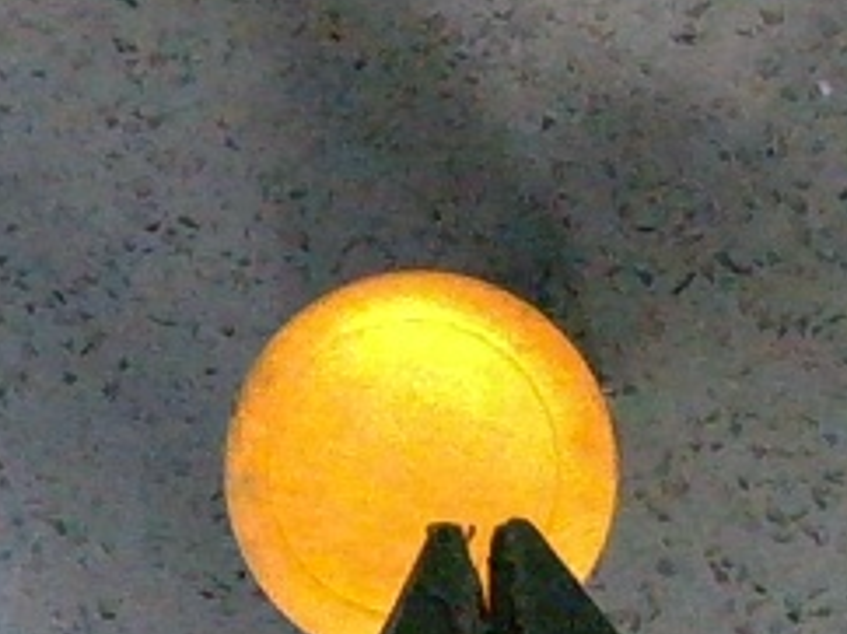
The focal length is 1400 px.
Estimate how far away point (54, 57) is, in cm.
22.9
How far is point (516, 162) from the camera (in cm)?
21.4
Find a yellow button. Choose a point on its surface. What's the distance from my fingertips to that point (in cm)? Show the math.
Where the fingertips would meet: pixel (481, 564), depth ≈ 10.0 cm
Yellow button: pixel (421, 401), depth ≈ 13.4 cm
Forward = object depth - fingertip depth = 13.4 - 10.0 = 3.4 cm
Right of the fingertips ≈ -0.3 cm
Down from the fingertips ≈ -0.8 cm
Total distance = √(forward² + right² + down²) = √(3.4² + (-0.3)² + (-0.8)²) = 3.5 cm
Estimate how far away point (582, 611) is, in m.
0.087
